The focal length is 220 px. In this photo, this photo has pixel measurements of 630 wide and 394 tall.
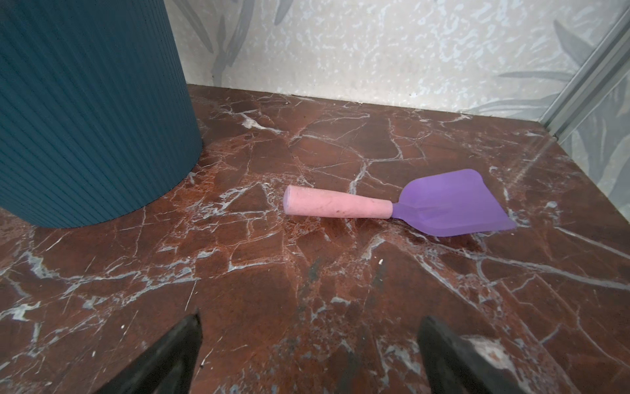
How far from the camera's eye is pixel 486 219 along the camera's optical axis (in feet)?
0.642

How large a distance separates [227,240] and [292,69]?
0.330 meters

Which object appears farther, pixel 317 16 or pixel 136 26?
pixel 317 16

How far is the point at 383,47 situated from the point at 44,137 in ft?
1.355

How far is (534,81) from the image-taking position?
0.347 metres

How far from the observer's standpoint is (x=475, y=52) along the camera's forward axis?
1.116 feet

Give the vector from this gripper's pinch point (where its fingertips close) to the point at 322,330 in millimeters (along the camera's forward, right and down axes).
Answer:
(64, 12, 37)

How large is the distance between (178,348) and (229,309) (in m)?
0.093

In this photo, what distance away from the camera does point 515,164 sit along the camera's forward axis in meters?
0.280

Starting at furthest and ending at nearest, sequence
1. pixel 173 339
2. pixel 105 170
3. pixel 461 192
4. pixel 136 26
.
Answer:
pixel 461 192 > pixel 105 170 > pixel 136 26 > pixel 173 339

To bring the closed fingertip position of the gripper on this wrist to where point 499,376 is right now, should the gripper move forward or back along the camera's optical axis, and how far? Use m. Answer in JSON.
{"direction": "back", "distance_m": 0.032}

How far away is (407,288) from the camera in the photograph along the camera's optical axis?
0.583ft

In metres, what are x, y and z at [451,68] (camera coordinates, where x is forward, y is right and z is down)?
(0.359, 0.235, -0.199)

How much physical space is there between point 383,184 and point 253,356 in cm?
19.8

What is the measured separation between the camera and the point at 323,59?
1.268ft

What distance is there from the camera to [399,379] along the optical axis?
140mm

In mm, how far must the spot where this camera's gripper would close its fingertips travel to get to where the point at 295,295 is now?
82

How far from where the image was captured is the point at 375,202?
8.26 inches

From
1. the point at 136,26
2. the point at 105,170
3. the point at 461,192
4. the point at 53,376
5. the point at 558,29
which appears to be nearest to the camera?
the point at 53,376

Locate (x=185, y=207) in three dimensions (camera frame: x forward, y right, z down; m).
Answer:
(0.229, -0.125, 0.008)

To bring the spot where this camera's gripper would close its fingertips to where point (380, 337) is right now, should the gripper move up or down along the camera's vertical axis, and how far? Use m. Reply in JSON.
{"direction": "down", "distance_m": 0.040}

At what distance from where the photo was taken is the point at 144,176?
0.696 feet

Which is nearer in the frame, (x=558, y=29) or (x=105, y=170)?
(x=105, y=170)

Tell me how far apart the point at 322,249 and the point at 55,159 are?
21.3cm

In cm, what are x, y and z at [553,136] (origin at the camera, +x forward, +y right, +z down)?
(35.2, 39.3, -9.3)

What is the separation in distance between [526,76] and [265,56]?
0.425 meters

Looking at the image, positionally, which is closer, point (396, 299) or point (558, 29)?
point (396, 299)
